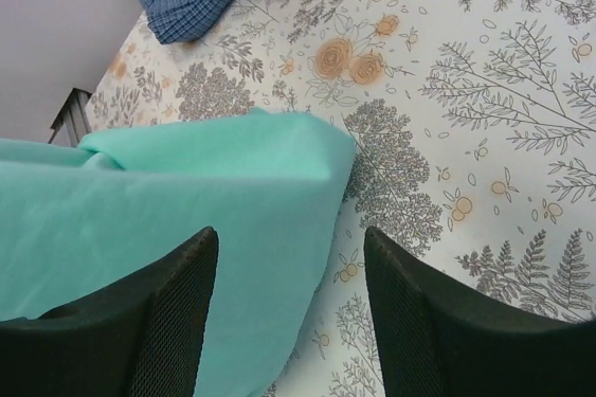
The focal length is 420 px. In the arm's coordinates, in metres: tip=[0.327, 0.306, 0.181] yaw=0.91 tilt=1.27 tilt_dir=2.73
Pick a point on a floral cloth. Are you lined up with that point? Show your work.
Floral cloth: pixel (466, 47)
Spot straight below the gripper: (449, 270)
Offset right in the image ≈ 0.032 m
Offset up in the image ≈ 0.156 m
Image right, in the arm's axes = (cos(yaw), sin(yaw)) = (cos(0.91), sin(0.91)) = (0.614, 0.790)
Image up, in the arm's axes = (-sin(yaw), cos(yaw)) = (-0.790, 0.614)
Move = offset right × image right + offset up × image up = 0.032 × (0.614, 0.790) + 0.156 × (-0.790, 0.614) = (-0.104, 0.121) m
Target = tip + move = (0.327, 0.306) + (-0.104, 0.121) = (0.223, 0.427) m
Length of the move = √((-0.104)² + 0.121²) = 0.160 m
Lined up (within 0.02 m)? 0.160 ≥ 0.02, so no
